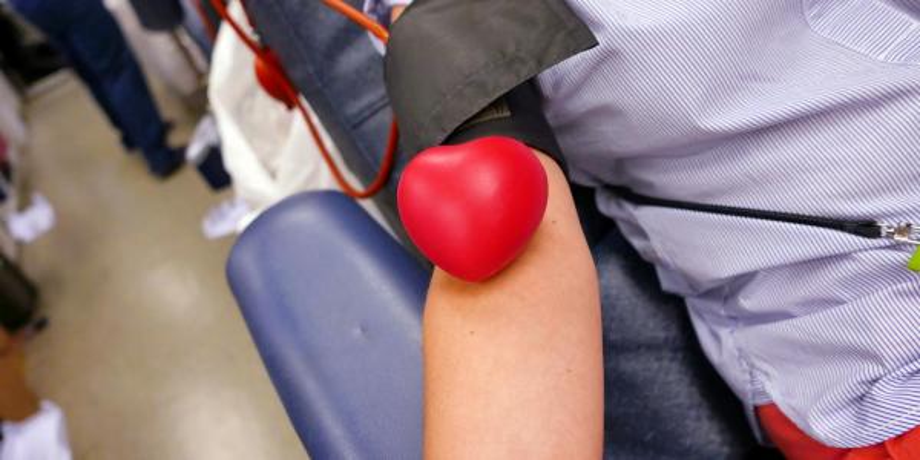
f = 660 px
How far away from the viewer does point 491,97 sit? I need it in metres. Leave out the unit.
0.360
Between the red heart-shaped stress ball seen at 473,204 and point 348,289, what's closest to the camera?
red heart-shaped stress ball seen at 473,204
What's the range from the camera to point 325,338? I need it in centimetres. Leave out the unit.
41.1
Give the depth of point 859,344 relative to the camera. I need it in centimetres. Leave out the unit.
34.8
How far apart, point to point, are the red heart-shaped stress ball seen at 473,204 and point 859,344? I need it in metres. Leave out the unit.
0.222
